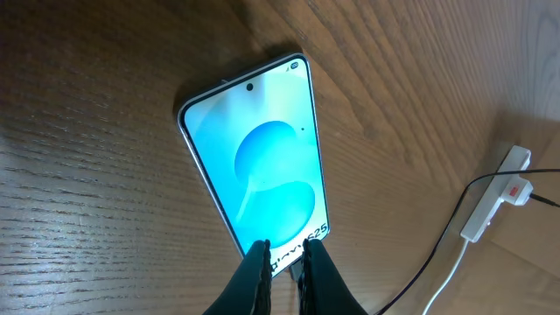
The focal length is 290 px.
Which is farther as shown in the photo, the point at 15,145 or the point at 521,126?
the point at 521,126

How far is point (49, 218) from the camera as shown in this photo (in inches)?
4.23

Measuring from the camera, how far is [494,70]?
330mm

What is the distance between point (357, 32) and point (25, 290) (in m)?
0.203

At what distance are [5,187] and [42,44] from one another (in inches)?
1.98

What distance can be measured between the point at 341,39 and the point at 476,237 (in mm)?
588

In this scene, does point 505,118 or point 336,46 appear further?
point 505,118

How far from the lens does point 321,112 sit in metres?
0.177

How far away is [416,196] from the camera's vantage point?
1.095ft

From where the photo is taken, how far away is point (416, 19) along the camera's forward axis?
199 mm

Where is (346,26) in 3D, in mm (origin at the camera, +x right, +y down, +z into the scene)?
(37, -75, 162)

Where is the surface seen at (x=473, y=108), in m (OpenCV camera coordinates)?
(0.229, -0.060, 0.337)

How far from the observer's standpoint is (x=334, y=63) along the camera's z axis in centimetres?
16.7

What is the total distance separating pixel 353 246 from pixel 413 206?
10.9cm

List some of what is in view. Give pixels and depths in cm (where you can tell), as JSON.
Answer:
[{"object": "socket", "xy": [494, 197], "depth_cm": 54.4}, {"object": "red switch", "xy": [516, 189], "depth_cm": 51.6}, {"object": "white cord", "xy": [446, 280]}]

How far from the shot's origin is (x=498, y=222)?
0.853m

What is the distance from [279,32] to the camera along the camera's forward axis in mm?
137
